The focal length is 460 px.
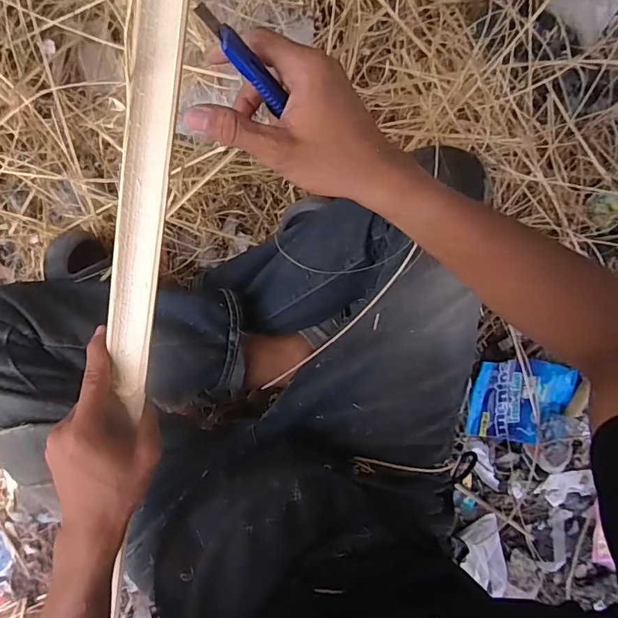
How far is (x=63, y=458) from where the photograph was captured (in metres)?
0.353

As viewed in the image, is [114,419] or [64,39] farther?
[64,39]

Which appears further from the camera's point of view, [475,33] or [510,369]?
[510,369]

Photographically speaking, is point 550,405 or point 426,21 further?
point 550,405

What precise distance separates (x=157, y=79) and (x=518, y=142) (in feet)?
1.793

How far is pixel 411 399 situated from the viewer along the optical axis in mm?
523

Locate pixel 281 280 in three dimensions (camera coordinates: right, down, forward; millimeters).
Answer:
(-37, -39, 611)

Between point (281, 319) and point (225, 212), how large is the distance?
20.3 centimetres

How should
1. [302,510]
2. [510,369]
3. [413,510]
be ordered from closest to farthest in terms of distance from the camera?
[302,510] → [413,510] → [510,369]

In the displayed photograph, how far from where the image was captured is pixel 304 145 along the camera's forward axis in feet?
0.975

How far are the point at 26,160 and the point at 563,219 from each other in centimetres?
82.2

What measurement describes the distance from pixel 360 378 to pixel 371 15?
489 millimetres

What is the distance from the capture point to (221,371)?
1.924 feet

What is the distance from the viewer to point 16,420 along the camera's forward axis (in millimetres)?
472

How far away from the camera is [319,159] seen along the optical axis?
0.992 ft

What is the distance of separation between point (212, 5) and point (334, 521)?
2.122 ft

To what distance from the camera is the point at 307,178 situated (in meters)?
0.308

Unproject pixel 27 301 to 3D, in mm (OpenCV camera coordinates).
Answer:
(-325, -8, 509)

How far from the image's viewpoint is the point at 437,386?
0.522m

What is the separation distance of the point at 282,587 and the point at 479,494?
0.522 m

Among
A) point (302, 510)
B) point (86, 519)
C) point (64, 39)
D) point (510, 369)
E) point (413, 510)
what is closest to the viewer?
point (86, 519)

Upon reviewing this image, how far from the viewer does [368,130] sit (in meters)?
0.306

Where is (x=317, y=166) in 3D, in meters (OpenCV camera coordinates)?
(0.005, -0.096, 0.305)
